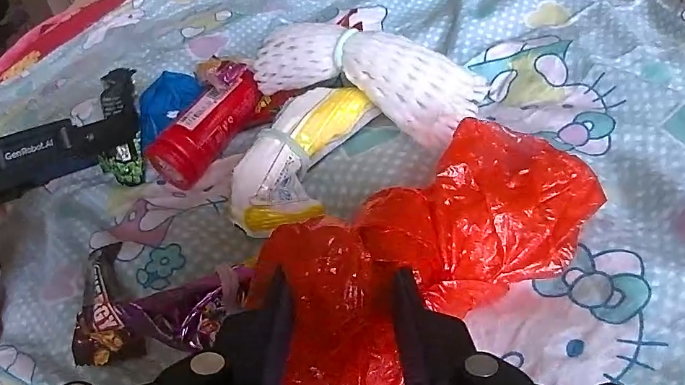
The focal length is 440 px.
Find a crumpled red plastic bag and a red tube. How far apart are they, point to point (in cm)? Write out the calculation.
Crumpled red plastic bag: pixel (463, 217), depth ≈ 14.3 cm
Red tube: pixel (203, 131), depth ≈ 25.2 cm
Offset across the image ≈ 12.8 cm
Depth offset = 25.2 − 14.3 = 10.9 cm
Distance = √(offset across the image² + depth offset²) = √(12.8² + 10.9²) = 16.8 cm
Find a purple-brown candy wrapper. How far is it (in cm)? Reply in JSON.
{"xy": [146, 318], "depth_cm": 14.9}
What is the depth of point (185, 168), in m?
0.241
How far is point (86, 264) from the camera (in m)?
0.202
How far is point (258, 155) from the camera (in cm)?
19.9
